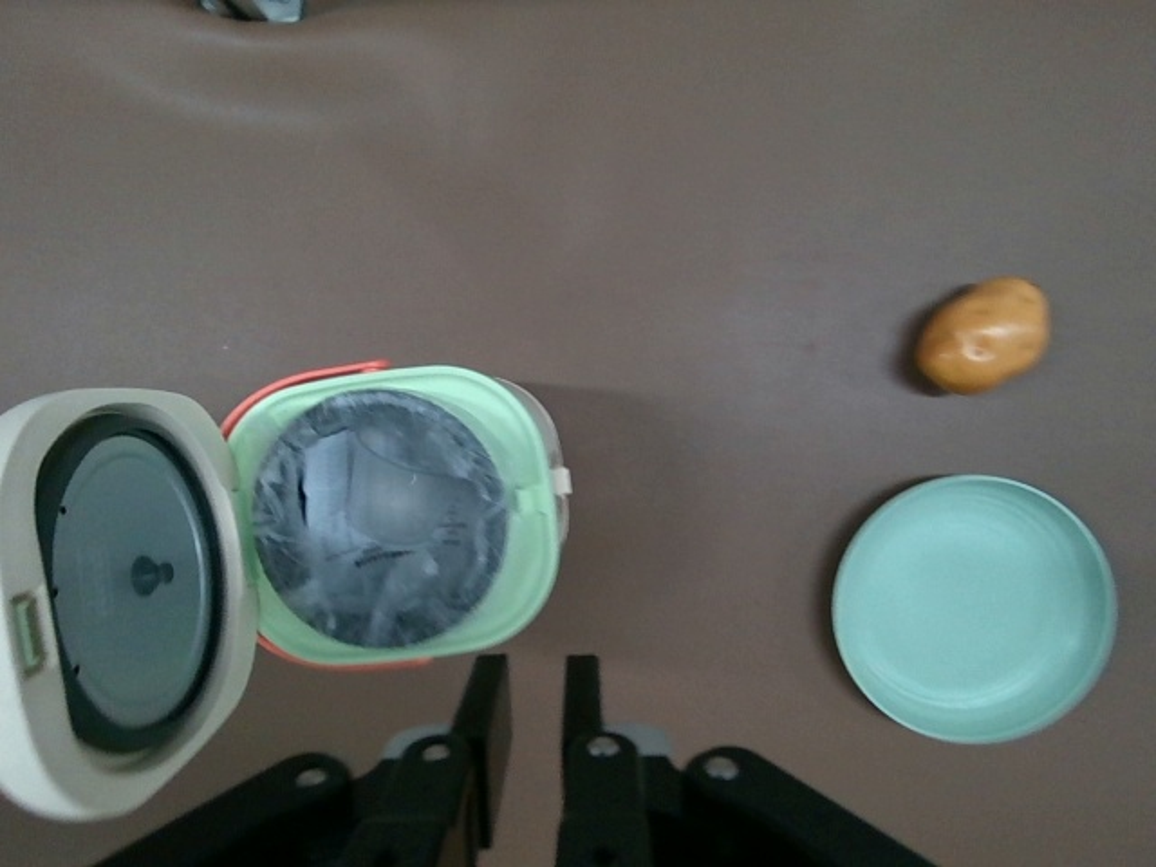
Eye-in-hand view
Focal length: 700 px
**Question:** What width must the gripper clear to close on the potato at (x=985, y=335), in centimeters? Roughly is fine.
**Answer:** Just about 7 centimeters.

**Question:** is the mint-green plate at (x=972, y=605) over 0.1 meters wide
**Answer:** Yes.

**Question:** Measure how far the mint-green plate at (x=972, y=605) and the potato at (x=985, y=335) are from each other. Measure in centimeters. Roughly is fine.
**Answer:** Straight line: 20 centimeters.

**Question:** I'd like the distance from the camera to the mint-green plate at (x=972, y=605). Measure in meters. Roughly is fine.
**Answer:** Close to 0.52 meters.

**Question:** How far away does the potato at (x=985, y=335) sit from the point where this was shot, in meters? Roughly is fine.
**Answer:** About 0.47 meters from the camera.

